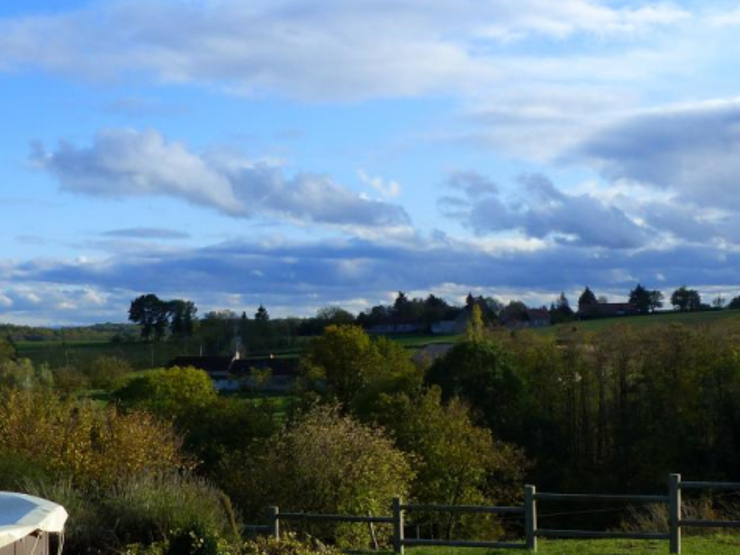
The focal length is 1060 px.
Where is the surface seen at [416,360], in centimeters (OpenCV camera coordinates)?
(222, 401, 5099)

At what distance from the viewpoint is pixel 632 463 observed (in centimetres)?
4364

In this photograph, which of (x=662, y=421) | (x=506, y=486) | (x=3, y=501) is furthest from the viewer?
(x=662, y=421)

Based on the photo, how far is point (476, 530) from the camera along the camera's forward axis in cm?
2734

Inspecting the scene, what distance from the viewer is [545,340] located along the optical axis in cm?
4842

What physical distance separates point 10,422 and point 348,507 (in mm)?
5967

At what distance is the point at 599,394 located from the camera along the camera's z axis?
46.6 metres

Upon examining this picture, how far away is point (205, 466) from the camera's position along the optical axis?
36061 millimetres

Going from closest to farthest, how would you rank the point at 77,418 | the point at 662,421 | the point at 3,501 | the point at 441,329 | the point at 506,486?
the point at 3,501, the point at 77,418, the point at 506,486, the point at 662,421, the point at 441,329

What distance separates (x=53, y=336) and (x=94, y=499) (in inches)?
2494

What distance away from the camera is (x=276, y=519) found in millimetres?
13011

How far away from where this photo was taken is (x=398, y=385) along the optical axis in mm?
42539

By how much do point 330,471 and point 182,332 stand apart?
46.7 m

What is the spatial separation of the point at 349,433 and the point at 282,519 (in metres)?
5.83

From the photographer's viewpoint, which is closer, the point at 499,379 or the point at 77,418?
the point at 77,418

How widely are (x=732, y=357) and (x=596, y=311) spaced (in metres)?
21.7

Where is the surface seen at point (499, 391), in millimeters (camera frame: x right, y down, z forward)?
(5376, 4787, 44436)

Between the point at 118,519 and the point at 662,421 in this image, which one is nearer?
the point at 118,519

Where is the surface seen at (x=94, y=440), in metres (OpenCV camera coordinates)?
(-5.07, 3.00, 19.15)

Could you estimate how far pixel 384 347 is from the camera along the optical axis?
158 feet

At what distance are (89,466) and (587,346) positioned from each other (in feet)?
110

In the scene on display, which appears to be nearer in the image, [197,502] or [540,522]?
[197,502]

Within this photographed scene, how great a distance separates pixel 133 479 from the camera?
1263cm
